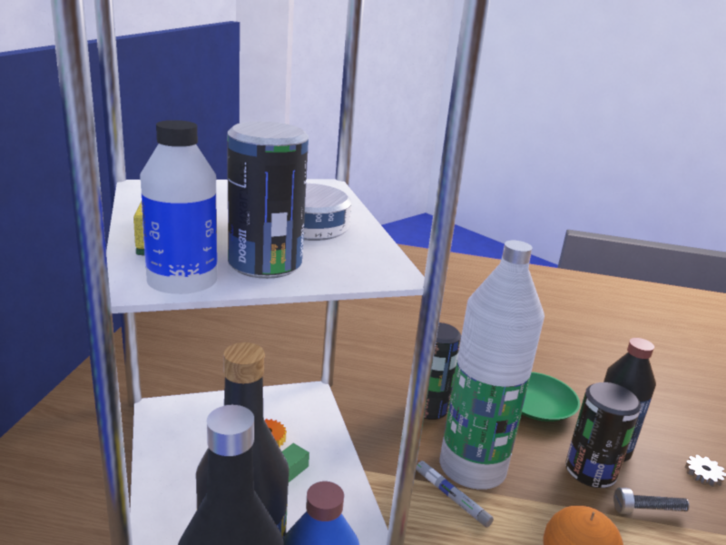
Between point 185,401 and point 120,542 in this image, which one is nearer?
point 120,542

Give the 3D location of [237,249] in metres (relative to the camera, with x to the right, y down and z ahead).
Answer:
(-0.107, -0.020, 0.540)

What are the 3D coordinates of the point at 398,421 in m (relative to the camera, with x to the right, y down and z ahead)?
(0.051, 0.211, 0.900)

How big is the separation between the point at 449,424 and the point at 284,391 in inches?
10.34

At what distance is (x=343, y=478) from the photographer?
0.781 m

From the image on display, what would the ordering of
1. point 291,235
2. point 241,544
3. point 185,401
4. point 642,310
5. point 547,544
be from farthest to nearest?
point 642,310 → point 185,401 → point 547,544 → point 291,235 → point 241,544

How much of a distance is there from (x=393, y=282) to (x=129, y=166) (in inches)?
24.47

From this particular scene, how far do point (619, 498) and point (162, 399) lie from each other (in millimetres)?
609

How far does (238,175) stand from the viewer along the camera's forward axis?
1.682ft

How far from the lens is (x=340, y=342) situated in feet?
3.534

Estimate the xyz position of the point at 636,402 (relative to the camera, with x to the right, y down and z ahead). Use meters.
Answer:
(0.335, 0.159, 0.780)

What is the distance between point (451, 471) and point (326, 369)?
0.243m

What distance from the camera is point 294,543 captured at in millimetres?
512

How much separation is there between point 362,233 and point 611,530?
0.399m

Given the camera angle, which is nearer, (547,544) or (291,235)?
(291,235)

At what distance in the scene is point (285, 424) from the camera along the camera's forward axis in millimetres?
863

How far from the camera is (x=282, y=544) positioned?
462 millimetres

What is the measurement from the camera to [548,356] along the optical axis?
109.6cm

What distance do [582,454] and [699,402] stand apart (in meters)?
0.329

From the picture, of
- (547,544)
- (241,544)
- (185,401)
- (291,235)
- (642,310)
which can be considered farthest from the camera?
(642,310)

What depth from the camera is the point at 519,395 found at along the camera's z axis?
74.5cm

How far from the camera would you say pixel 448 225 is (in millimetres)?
526
